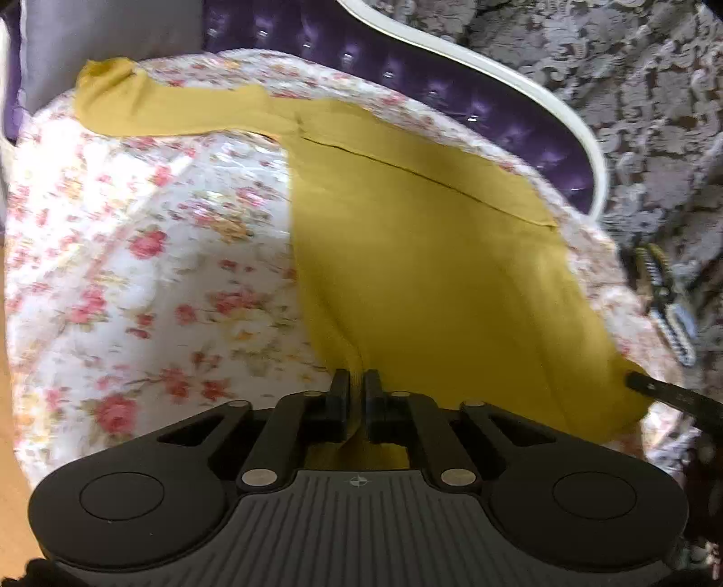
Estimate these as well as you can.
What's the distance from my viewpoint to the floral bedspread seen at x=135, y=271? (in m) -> About 0.158 m
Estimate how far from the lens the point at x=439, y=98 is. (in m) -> About 0.569 m
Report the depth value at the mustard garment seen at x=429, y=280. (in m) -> About 0.252 m
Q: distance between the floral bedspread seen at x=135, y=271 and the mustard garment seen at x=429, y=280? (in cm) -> About 20.1 cm
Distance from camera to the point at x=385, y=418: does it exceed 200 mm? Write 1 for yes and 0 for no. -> 0
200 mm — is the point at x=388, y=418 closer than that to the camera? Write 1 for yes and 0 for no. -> 1
